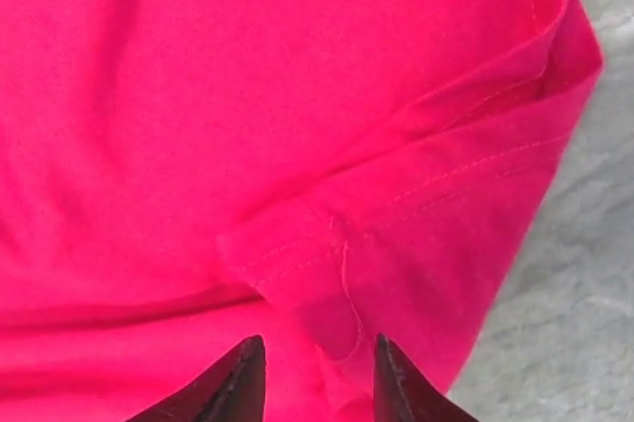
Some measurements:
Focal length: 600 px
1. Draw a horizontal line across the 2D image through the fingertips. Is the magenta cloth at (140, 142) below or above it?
Above.
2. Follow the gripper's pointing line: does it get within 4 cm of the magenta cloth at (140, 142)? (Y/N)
N
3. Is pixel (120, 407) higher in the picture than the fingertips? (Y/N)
N.
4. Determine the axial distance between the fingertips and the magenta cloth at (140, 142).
Approx. 6.9 cm.
